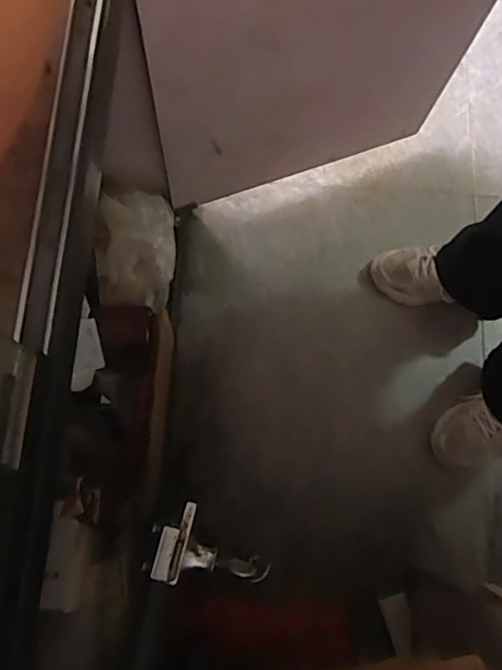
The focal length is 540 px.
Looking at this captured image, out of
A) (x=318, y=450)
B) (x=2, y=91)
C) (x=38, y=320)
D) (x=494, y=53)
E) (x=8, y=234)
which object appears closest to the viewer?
(x=2, y=91)

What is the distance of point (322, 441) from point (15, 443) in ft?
2.287

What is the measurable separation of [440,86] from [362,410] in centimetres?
53.4

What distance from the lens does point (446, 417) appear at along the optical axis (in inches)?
35.38

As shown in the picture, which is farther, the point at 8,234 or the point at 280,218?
the point at 280,218

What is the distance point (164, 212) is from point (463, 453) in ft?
2.040

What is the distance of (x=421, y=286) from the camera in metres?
0.911

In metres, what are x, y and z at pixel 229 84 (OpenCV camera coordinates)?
(-0.025, -0.301, 0.663)

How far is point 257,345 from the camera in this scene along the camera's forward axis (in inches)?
37.09

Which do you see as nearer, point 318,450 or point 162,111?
point 162,111

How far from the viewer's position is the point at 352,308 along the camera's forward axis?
95.8cm

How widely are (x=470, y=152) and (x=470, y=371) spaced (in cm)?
41.9

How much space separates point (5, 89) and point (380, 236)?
2.742ft

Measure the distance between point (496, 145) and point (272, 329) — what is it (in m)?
0.561

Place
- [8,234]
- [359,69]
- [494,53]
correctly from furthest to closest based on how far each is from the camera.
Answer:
[494,53]
[359,69]
[8,234]

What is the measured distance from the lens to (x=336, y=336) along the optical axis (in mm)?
955

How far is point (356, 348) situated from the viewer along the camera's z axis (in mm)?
953

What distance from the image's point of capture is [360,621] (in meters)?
0.807

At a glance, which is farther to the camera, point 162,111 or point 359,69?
point 359,69

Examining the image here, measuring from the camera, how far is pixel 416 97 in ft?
2.862

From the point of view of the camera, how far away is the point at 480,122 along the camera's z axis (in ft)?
3.436

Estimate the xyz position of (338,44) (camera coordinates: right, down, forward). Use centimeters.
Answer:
(10.8, -35.8, 68.0)

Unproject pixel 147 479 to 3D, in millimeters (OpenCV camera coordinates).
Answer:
(-136, 189, 705)
